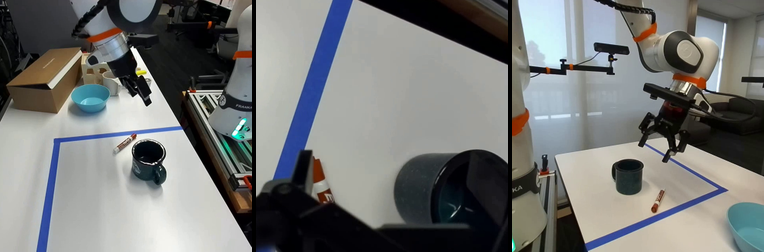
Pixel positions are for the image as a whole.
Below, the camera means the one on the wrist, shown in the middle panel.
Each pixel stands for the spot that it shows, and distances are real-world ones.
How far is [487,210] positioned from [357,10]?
0.958ft

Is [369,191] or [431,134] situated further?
[431,134]

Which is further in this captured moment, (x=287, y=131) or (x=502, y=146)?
(x=502, y=146)

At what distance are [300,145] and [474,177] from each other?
0.21 metres

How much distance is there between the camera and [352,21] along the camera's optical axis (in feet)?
1.18

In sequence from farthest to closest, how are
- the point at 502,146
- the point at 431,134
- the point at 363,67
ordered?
the point at 502,146
the point at 431,134
the point at 363,67

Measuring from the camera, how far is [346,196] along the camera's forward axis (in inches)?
13.41

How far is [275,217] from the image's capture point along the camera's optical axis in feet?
0.35

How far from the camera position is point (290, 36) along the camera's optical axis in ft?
1.07

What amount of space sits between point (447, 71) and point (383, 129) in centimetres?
12.0

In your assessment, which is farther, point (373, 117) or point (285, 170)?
point (373, 117)

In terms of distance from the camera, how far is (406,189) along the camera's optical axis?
0.33 meters

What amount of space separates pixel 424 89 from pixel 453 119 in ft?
0.18

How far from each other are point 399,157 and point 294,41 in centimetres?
18.9

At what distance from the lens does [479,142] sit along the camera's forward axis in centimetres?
41.5

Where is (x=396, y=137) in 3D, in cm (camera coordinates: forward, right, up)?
(37.0, 1.7, -1.4)

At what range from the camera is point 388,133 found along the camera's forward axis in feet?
1.20

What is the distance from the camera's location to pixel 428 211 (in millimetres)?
281

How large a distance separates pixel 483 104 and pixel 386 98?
140 millimetres

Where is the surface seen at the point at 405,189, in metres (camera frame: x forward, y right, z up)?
(0.333, 0.026, -0.071)

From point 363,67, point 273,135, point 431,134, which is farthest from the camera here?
point 431,134

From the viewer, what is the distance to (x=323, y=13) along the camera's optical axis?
1.132 ft

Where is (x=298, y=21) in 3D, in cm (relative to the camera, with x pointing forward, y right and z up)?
(33.2, -9.8, 12.3)
